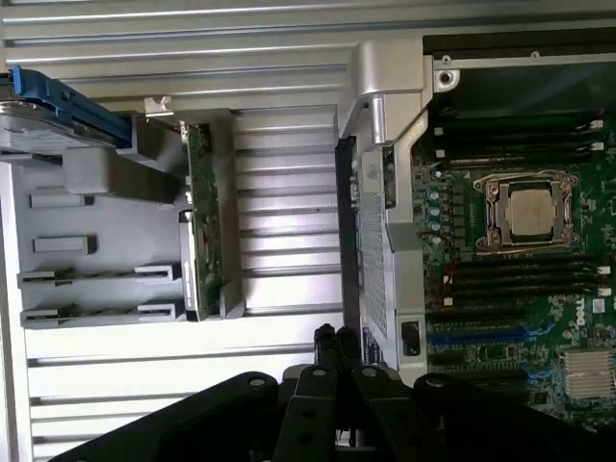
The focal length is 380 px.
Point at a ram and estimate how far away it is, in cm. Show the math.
Pixel: (203, 226)
Endpoints: (194, 127), (205, 315)
Size in pixels = sqrt((205 - 194)**2 + (315 - 127)**2) = 188 px
Physical size ~ 15.2 cm
Distance = focal length * physical size / size in pixels = 380 * 15.2 / 188 = 30.7 cm
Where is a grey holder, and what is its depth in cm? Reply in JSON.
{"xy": [97, 206], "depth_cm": 36.1}
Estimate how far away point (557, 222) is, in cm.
35.7
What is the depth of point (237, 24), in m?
0.370
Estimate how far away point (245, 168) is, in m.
0.373
